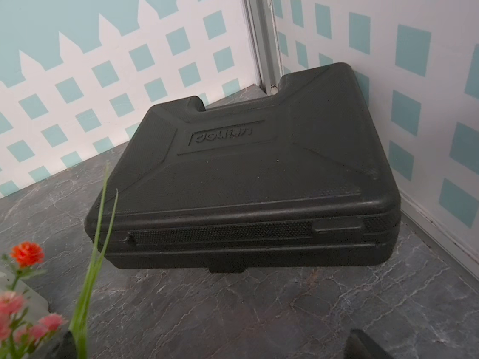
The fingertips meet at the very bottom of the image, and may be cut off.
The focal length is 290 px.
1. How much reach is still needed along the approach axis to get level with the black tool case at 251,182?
12.1 cm
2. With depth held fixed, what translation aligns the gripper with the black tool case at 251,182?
right 2.7 cm, up 0.2 cm
